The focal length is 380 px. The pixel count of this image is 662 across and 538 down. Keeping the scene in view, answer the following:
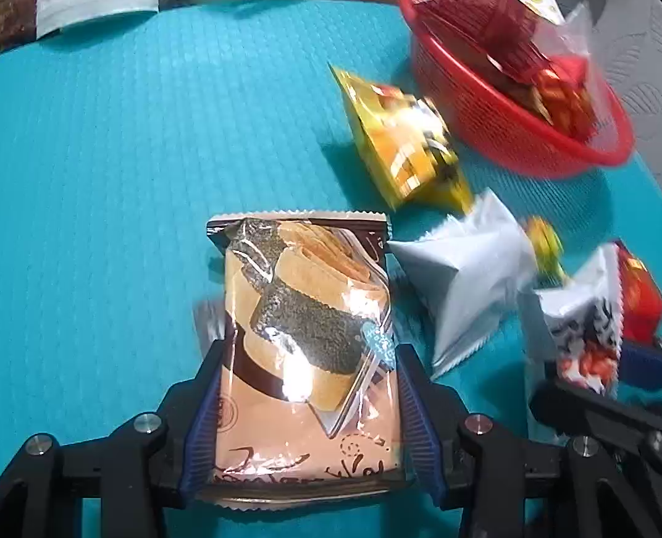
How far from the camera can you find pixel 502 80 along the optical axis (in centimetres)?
18.8

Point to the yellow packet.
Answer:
(404, 139)

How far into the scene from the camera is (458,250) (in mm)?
123

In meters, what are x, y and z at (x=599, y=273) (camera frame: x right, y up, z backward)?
(0.096, -0.003, -0.111)

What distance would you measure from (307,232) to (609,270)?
111mm

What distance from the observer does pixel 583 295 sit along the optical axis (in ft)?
0.340

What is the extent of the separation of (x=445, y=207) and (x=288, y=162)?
3.12 inches

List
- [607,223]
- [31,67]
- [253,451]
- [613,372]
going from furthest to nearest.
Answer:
[607,223]
[31,67]
[613,372]
[253,451]

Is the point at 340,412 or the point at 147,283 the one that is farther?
the point at 147,283

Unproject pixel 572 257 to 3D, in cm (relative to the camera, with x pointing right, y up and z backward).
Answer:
(14.2, 0.5, -18.9)

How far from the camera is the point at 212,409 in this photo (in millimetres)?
87

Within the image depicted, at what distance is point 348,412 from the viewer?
98mm

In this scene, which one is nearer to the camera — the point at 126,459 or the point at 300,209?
the point at 126,459

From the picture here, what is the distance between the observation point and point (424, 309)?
151mm

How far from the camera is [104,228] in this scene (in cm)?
13.5

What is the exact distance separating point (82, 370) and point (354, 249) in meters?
0.103

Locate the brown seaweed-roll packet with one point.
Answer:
(305,330)

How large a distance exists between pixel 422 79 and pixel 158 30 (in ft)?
0.558

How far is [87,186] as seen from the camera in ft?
0.461

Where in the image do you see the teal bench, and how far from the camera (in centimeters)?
[64, 207], 13.4 centimeters
